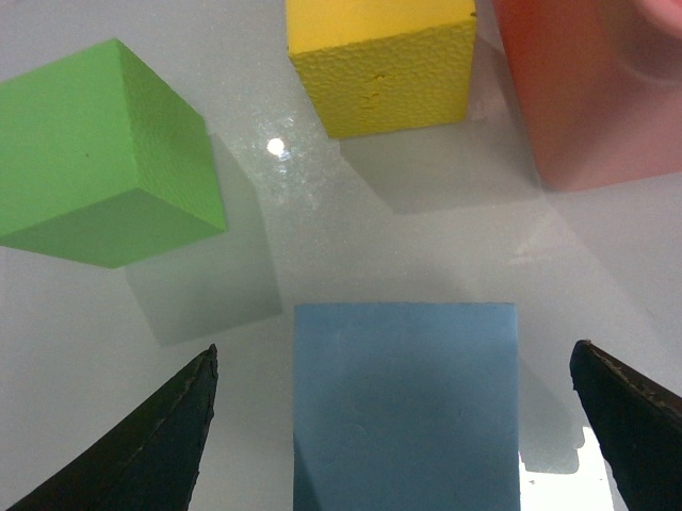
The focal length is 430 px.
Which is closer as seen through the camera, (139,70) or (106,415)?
(139,70)

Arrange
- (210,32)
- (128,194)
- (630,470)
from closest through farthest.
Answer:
(630,470)
(128,194)
(210,32)

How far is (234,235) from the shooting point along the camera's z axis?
8.04 inches

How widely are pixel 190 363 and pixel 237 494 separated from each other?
0.400 feet

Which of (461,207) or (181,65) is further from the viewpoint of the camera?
(181,65)

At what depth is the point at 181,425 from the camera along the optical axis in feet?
0.270

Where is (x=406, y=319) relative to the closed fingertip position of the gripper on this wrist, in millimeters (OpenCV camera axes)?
(9, -7, 7)

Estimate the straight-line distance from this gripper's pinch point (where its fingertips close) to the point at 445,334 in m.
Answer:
0.019

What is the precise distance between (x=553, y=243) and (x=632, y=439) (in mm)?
107

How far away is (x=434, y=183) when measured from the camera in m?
0.188

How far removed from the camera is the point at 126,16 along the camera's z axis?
0.785 ft

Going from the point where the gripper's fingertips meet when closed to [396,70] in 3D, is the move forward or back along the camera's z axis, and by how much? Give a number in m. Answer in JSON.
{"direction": "forward", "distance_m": 0.045}

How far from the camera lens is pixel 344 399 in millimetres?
107

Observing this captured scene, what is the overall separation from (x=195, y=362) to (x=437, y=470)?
0.203ft

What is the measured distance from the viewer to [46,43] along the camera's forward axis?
24.7 cm

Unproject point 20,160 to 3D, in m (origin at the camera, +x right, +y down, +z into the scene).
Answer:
(-0.115, -0.036, 0.150)

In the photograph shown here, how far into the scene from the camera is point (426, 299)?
7.12 inches

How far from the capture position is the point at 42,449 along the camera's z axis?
20.7 centimetres

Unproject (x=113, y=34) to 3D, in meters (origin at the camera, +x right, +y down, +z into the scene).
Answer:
(-0.130, -0.129, 0.239)

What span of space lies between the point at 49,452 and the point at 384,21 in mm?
242

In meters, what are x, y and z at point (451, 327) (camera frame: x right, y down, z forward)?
(0.027, 0.017, 0.106)

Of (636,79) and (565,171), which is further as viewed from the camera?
(565,171)

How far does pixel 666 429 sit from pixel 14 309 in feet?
0.902

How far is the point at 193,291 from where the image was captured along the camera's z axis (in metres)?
0.204

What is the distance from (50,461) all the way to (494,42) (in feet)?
0.956

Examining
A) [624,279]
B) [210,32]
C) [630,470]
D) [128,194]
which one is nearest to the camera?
[630,470]

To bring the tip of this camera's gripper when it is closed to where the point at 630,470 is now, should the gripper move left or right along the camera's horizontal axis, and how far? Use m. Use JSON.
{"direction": "right", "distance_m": 0.049}
